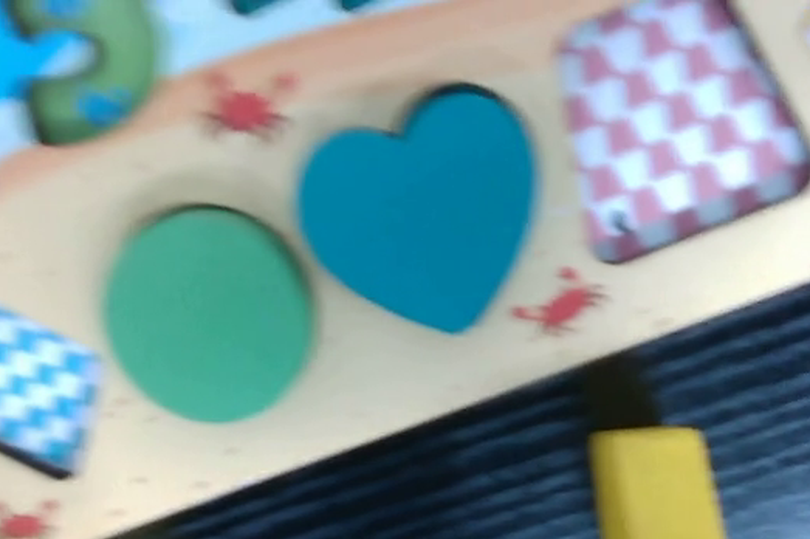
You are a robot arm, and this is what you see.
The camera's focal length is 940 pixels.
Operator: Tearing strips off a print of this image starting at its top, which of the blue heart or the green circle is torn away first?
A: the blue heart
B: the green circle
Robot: A
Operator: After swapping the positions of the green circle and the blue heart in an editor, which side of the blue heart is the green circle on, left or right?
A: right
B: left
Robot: A
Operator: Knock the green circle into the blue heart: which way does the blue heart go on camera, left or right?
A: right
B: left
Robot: A
